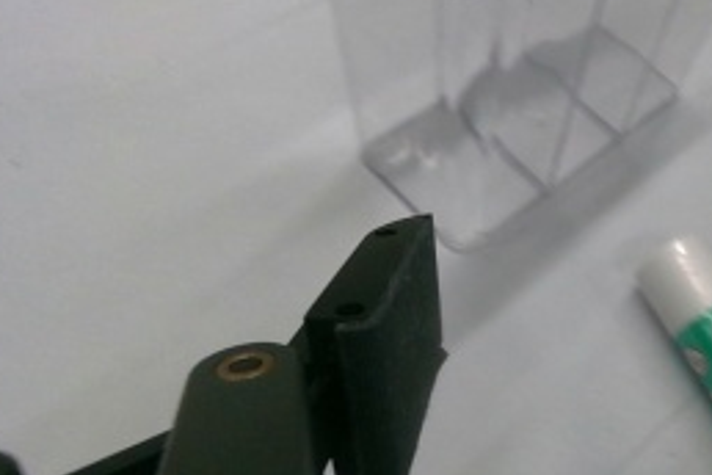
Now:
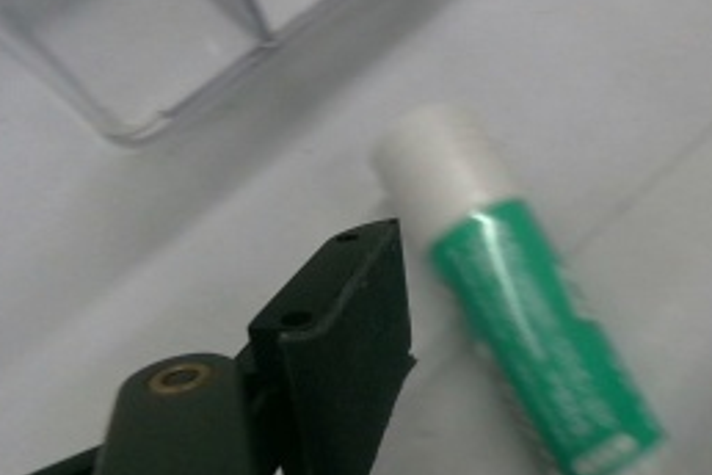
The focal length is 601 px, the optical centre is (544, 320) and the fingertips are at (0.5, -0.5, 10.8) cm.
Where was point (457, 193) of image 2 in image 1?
[694, 298]
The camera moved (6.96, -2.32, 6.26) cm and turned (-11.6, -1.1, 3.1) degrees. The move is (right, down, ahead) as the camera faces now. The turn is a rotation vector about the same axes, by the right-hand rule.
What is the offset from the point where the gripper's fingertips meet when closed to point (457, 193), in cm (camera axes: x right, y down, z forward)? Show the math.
Same point in image 1: (694, 298)
Lens distortion: small
Corrected for the turn = (694, 298) rotated by (11.6, 1.1, -3.1) degrees = (706, 164)
Shift in x = 706 − 457 = 249 px
Pixels from centre = 706 − 544 = 162 px
Depth = (focal length × move right − pixels from centre × move ahead) ÷ shift = (601 × 6.96 − 162 × 6.26) ÷ 249 = (4182.96 − 1014.12) ÷ 249 = 3168.84 ÷ 249 = 12.7 cm
Right of the camera = (x − centre x) × depth ÷ focal length = (457 − 544) × 12.7 ÷ 601 = -1.8 cm
Down from the camera = (y − centre y) × depth ÷ focal length = (193 − 320) × 12.7 ÷ 601 = -2.7 cm
Offset = (right, down, depth) − fingertips = (-1.8, -2.7, 12.7) − (0.5, -0.5, 10.8) = (-2.3, -2.2, 1.9) cm
Would closing now pinch that exact spot? no
